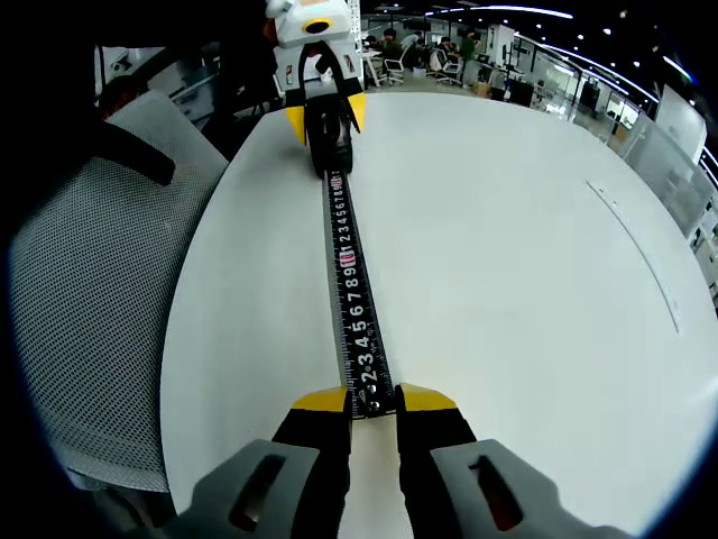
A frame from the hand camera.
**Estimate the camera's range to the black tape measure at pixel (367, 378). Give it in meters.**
0.120 m

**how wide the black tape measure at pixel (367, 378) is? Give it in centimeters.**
2.4 cm

